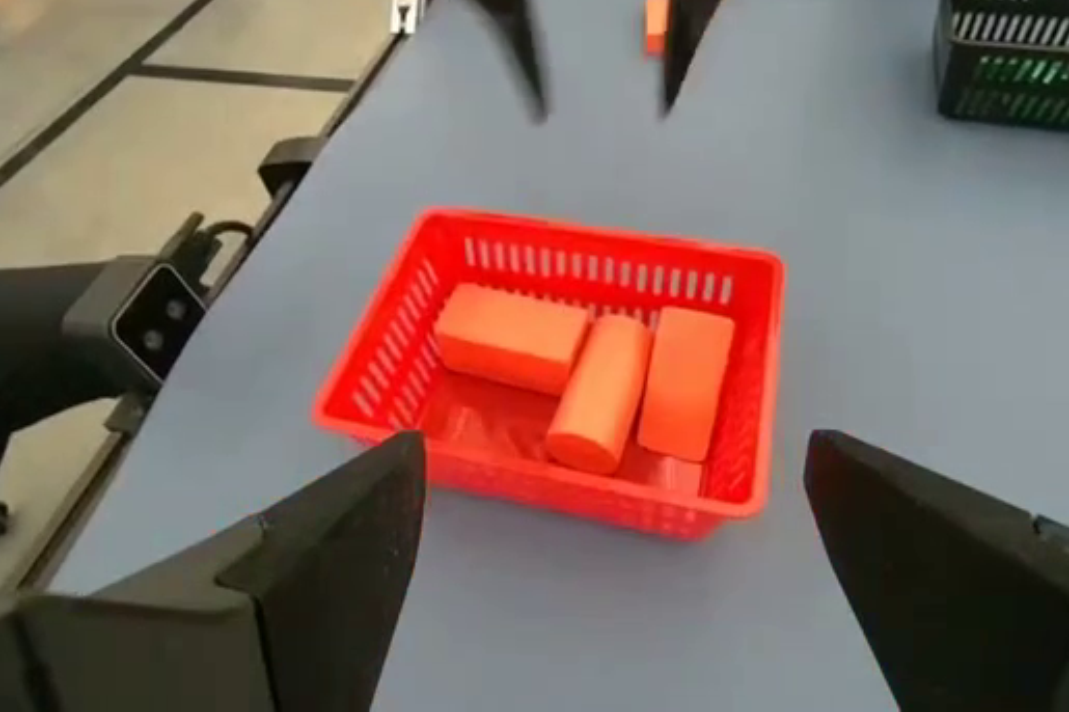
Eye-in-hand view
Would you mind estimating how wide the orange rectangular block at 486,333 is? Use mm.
The orange rectangular block at 486,333: about 37 millimetres.
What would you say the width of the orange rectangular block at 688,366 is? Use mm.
roughly 26 millimetres
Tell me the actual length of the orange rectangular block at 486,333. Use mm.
59 millimetres, roughly.
